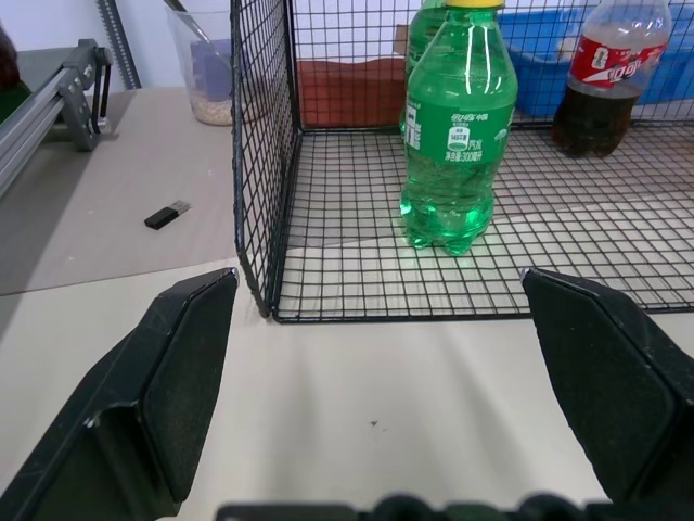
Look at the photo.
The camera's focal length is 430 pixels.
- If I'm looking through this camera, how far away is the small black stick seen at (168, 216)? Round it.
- 34 cm
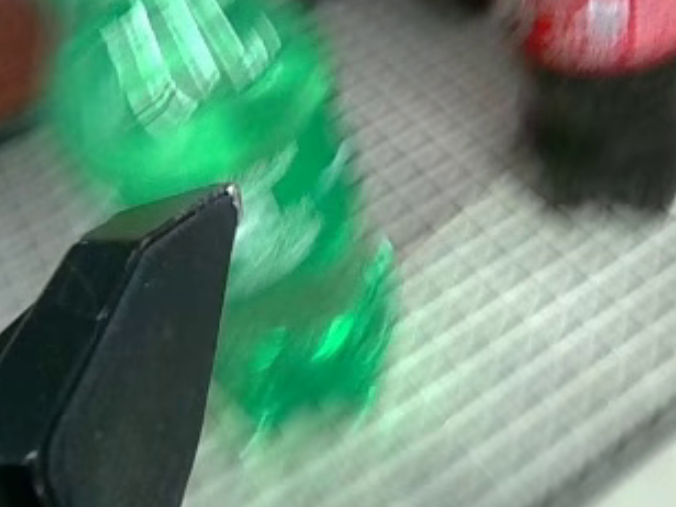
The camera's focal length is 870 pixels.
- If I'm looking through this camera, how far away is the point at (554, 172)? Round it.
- 29 cm
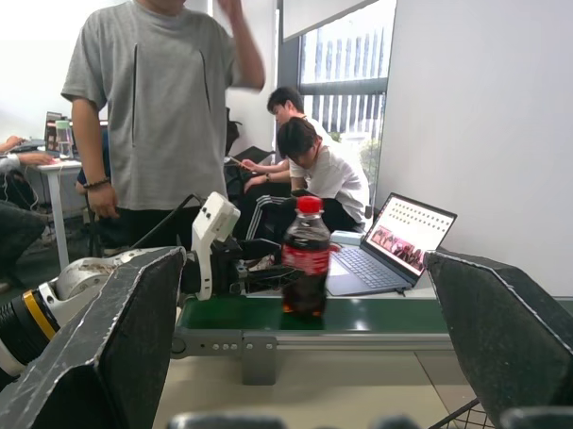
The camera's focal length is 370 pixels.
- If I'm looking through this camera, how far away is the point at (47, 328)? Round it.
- 32 cm
